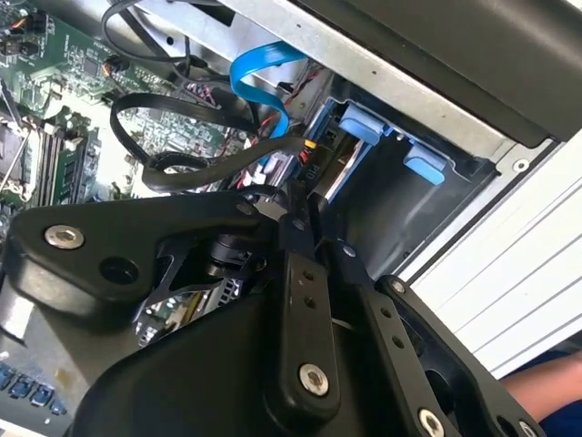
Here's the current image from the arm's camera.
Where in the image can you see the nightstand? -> There isn't a nightstand in this view.
Any person in view? Return a boolean. -> true
